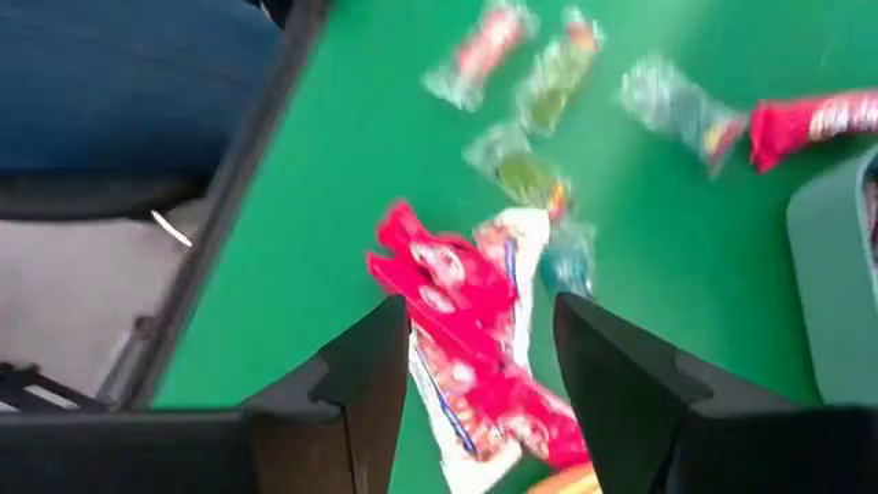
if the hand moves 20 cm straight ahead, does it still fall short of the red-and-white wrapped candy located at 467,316 no
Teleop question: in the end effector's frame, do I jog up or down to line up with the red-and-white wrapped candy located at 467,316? down
